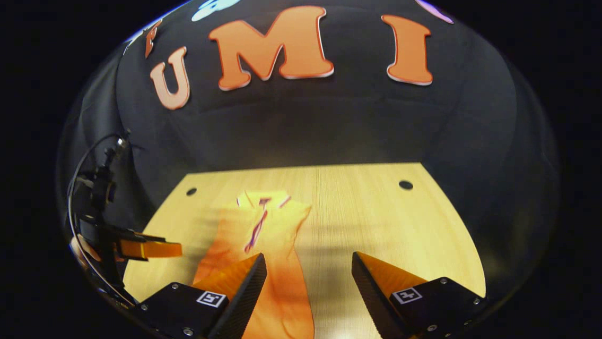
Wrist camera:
Is the gap between the camera and pixel (368, 89) smaller than 100 centimeters?
yes
Which one's further back, pixel (284, 100) or pixel (287, 161)?
pixel (287, 161)
What is the distance between the camera and pixel (385, 197)? (in centimetres)
46.1 centimeters
How far from pixel (287, 161) is pixel (350, 163)? (in centimetres)
24.0 centimeters
Measure the straight-line distance from pixel (385, 197) to pixel (368, 89). (in centimetres)
37.0 centimeters
Pixel (225, 252): less than 69 centimeters from camera?
yes
Tell me the distance from the camera to pixel (350, 163). (in centimetres)
62.6 centimeters
